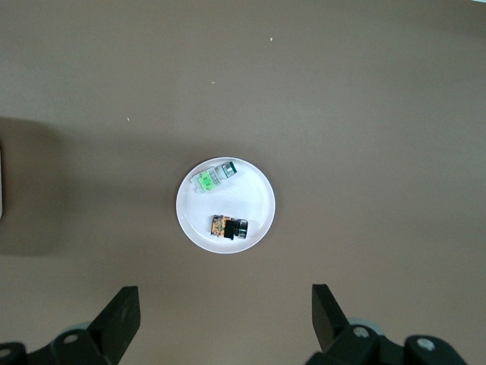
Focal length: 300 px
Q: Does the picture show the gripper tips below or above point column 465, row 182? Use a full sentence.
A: In the picture, the gripper tips are below point column 465, row 182.
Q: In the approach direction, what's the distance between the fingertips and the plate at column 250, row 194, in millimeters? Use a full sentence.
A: The plate at column 250, row 194 lies ahead of the gripper tips, along the gripper axis, by 399 millimeters.
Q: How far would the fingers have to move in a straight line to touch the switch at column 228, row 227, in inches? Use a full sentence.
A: The switch at column 228, row 227 lies roughly 15.1 inches from the fingertips.
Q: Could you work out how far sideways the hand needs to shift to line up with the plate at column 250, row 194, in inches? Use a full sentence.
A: Taken left-right from the claw, the plate at column 250, row 194 is located 1.0 inches right.
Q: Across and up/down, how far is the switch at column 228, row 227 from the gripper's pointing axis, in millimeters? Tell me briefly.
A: Move the gripper 15 millimeters left and 66 millimeters down.
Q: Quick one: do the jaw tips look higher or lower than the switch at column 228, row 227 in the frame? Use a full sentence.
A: In the frame, the jaw tips appear lower than the switch at column 228, row 227.
